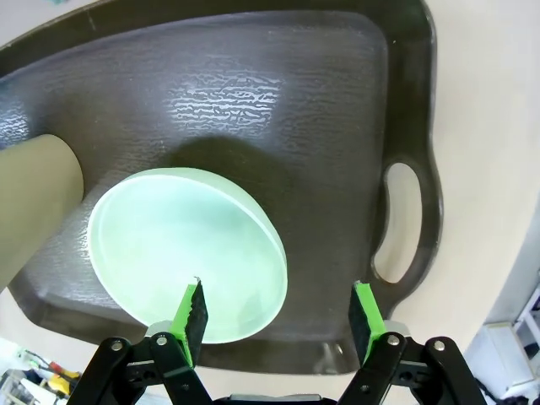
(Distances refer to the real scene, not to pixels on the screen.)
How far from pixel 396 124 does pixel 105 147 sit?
18.3cm

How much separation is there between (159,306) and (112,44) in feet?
0.548

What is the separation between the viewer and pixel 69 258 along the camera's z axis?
0.236 meters

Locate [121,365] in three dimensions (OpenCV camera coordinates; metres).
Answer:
(-0.051, 0.054, 0.086)

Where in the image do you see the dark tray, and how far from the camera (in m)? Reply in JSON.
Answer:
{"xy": [295, 110], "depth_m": 0.164}

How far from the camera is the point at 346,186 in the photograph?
0.599 feet

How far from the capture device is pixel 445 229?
7.62 inches

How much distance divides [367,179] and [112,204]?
146 mm

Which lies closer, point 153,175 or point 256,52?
point 153,175

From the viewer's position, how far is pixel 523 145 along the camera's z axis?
0.514 ft

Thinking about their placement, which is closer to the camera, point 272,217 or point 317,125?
point 317,125

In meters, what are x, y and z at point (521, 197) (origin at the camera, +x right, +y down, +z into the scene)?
(0.187, -0.007, 0.175)

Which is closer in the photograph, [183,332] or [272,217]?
[183,332]

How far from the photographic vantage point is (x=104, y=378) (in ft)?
0.249

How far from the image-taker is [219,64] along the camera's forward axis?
0.154 m

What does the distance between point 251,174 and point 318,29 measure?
0.093 metres

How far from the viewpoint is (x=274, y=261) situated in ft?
0.494

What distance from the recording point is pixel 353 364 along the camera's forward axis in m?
0.238
